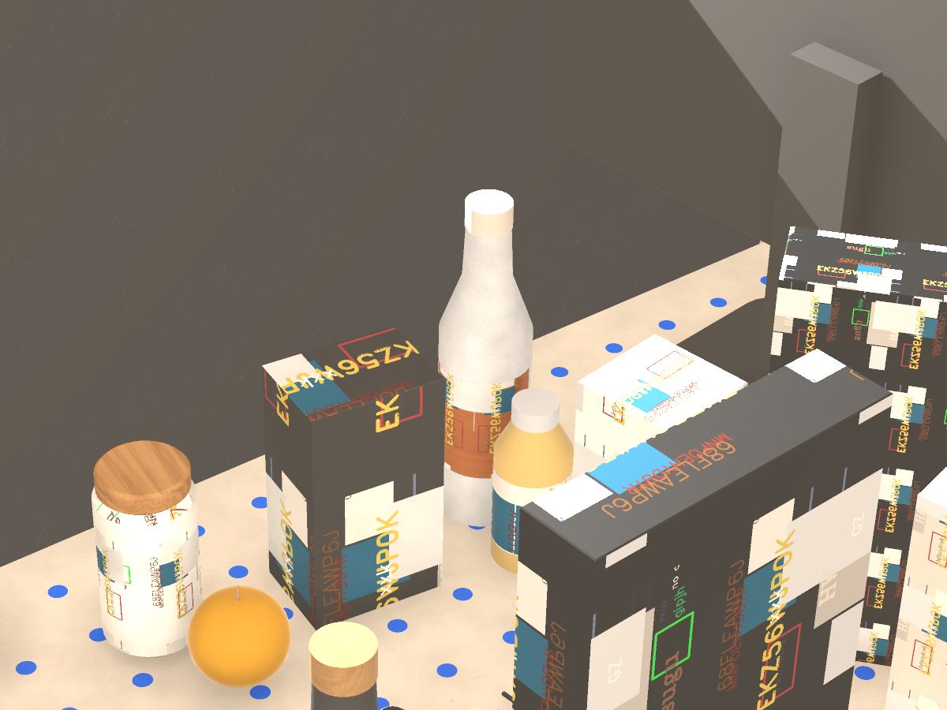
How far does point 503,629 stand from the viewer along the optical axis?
60.55 inches

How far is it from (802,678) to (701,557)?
0.519 feet

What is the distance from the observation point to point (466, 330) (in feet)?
5.057

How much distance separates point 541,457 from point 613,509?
0.381 m

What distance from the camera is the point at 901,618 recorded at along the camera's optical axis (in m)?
1.223

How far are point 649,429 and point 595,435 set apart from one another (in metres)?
0.046

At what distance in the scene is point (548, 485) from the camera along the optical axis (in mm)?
1541

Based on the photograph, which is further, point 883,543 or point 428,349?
point 428,349

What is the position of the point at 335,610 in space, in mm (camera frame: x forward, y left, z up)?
(1531, 86, -158)

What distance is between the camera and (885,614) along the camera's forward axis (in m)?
1.493

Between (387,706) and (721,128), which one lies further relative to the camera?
(721,128)

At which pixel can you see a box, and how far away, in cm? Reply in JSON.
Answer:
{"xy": [354, 475], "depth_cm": 148.1}

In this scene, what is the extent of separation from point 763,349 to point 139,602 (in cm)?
48.5

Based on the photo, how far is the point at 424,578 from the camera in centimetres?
155.8

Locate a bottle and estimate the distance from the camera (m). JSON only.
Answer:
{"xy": [526, 467], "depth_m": 1.534}

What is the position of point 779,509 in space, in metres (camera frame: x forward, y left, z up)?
(1.210, -0.150, -0.076)

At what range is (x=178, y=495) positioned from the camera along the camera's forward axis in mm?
1448

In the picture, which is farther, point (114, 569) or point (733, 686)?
point (114, 569)

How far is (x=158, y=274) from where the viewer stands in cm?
178.6
